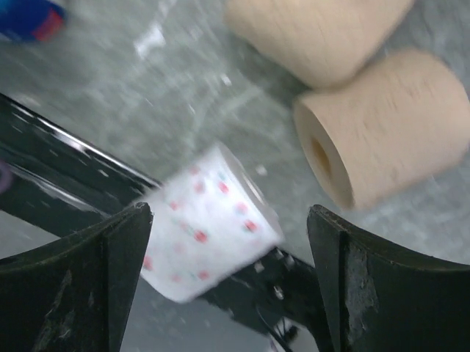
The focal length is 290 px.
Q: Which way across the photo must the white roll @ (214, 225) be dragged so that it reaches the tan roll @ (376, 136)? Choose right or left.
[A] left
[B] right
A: B
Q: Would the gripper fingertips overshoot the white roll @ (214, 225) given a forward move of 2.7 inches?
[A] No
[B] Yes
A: B
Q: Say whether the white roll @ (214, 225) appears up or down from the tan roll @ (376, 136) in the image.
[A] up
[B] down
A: B
